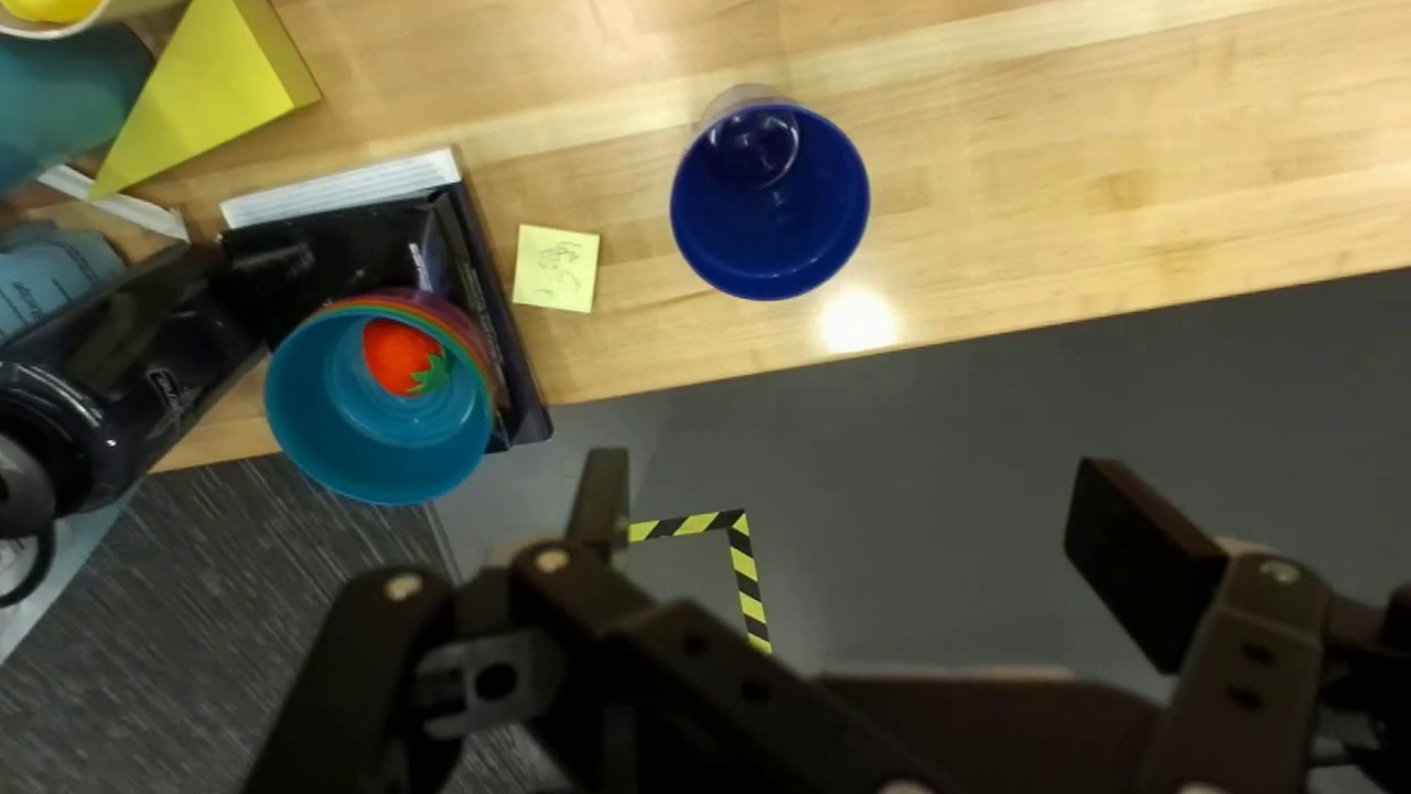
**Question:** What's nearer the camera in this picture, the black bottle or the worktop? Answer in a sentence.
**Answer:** When the black bottle and the worktop are compared by distance to the camera, the closer is the black bottle.

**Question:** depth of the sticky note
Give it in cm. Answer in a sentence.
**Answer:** The sticky note appears at a camera distance of 51.8 centimetres.

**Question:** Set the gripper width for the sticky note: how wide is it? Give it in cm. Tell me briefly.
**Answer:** The sticky note measures 5.2 centimetres across.

